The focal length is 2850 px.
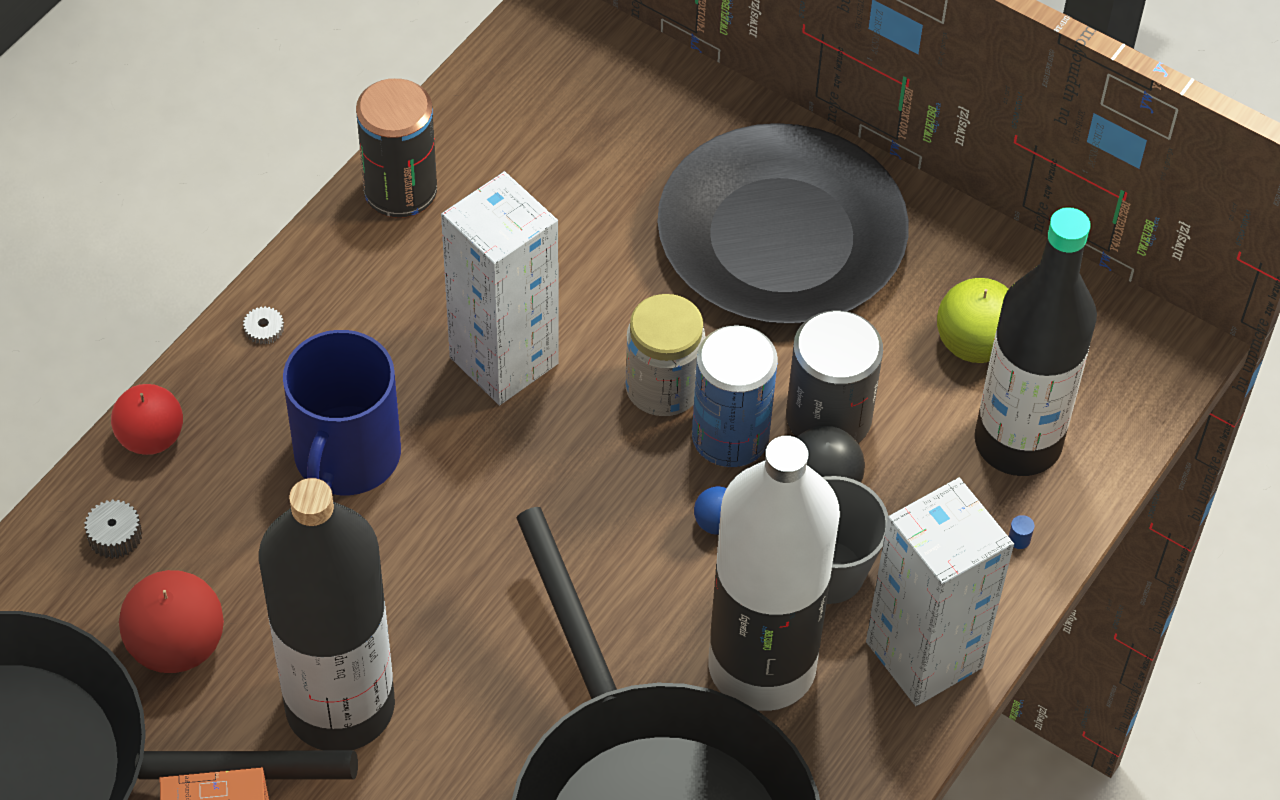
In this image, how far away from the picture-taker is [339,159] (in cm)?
365.1

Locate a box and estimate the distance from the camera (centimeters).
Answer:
(938, 590), 213.9 centimeters

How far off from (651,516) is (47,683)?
511 mm

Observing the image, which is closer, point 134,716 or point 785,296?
point 134,716

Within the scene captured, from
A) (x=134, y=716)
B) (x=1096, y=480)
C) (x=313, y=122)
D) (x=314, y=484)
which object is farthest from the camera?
(x=313, y=122)

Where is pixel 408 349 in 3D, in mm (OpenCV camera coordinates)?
(-201, -44, 2474)

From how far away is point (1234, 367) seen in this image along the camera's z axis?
248.3 cm

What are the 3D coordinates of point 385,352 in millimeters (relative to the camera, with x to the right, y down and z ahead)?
(-208, -39, 2335)

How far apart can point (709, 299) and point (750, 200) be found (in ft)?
0.436

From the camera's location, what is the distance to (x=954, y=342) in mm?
2442

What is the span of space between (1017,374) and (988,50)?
0.992 feet

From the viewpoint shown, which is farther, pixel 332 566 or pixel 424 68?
pixel 424 68

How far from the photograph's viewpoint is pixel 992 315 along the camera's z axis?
2.428m

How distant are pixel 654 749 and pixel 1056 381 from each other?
1.437ft

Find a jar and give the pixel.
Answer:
[663,354]

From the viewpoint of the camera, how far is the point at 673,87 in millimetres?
2646

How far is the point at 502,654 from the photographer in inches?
90.86

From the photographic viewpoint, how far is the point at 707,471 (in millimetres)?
2410

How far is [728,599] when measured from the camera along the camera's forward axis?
85.48 inches
